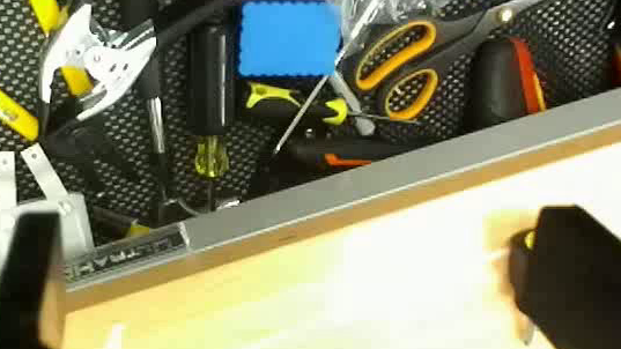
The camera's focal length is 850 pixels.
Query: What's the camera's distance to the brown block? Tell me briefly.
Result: The camera can't see the brown block from here.
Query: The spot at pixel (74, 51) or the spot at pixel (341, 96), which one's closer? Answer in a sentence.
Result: The spot at pixel (341, 96) and the spot at pixel (74, 51) differ in depth, and the closer of them is the spot at pixel (74, 51).
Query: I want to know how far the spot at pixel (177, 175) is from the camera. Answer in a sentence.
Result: The estimated depth of the spot at pixel (177, 175) from the camera is 612 mm.
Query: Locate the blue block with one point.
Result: (290, 36)
